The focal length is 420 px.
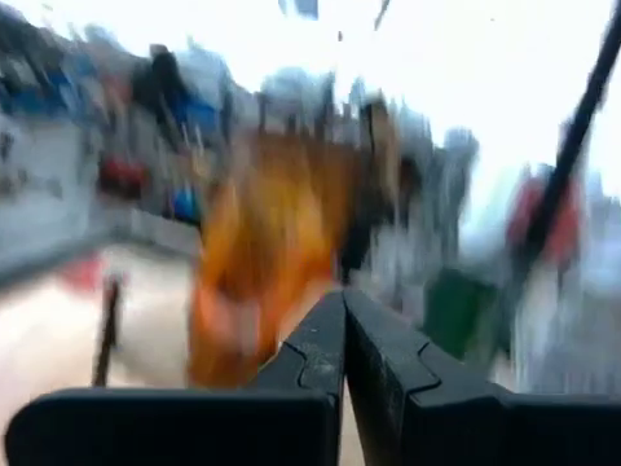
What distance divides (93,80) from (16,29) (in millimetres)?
698

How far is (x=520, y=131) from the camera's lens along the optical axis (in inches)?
83.84

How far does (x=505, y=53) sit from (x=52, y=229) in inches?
123.92

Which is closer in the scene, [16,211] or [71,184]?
[16,211]

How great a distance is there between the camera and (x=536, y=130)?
6.832 ft

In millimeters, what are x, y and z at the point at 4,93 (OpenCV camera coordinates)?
(-2703, -1228, 3612)

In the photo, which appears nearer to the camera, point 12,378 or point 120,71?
point 12,378

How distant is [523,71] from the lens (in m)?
2.185

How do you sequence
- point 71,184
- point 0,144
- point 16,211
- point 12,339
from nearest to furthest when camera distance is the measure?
1. point 12,339
2. point 16,211
3. point 0,144
4. point 71,184

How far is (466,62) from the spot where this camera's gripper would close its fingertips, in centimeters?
265.5

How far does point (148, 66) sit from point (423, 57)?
2.531m

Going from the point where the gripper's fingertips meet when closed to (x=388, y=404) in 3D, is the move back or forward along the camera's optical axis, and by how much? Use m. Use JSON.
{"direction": "back", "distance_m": 0.042}

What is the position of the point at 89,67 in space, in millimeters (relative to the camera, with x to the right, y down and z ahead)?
(-2054, -1535, 3837)

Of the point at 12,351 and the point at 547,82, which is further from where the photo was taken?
the point at 547,82

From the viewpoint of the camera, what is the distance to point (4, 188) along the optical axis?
3526mm

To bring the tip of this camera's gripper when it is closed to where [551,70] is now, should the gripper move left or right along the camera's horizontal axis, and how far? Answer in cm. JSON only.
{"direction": "right", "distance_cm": 118.6}

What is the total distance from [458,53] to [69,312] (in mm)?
2540

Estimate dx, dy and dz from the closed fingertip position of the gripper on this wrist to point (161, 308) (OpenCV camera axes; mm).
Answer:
(-210, 82, 450)

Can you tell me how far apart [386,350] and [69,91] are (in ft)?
15.257

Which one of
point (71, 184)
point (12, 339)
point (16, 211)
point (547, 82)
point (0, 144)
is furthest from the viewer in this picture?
point (71, 184)

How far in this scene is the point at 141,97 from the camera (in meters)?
3.866

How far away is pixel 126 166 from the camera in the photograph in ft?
13.073

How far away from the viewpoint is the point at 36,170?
394.6cm

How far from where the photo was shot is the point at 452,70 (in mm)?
2458

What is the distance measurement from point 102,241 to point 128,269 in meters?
0.128

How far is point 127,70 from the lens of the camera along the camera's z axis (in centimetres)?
382.6

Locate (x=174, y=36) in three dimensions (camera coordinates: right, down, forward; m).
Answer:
(-1.218, -1.746, 3.700)
